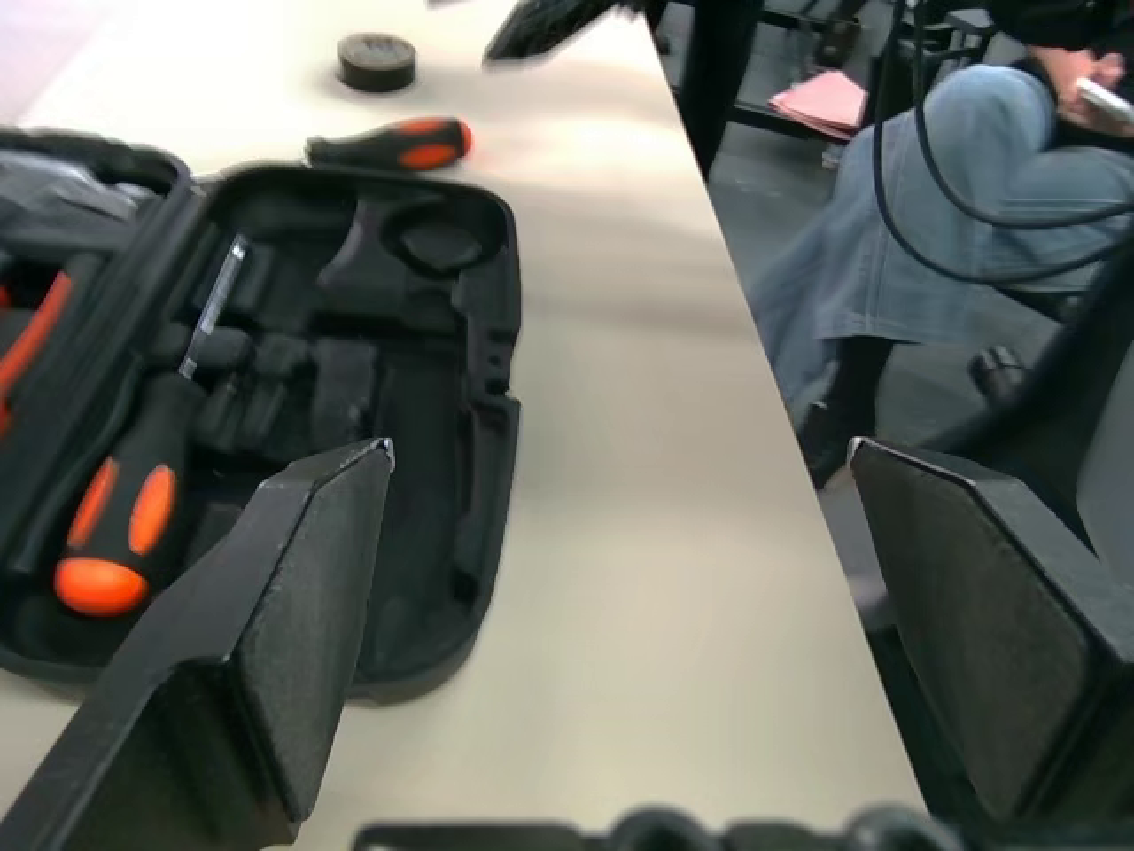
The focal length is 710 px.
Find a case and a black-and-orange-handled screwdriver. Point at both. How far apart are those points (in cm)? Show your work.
Case: at (415, 323), depth ≈ 27.9 cm
Black-and-orange-handled screwdriver: at (419, 142), depth ≈ 38.0 cm
Difference in the image plane ≈ 11.5 cm
Depth difference = 38.0 − 27.9 = 10.1 cm
Straight-line distance = √(difference in the image plane² + depth difference²) = √(11.5² + 10.1²) = 15.3 cm
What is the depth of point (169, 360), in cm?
24.7
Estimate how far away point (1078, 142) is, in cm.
92.9
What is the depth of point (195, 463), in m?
0.231
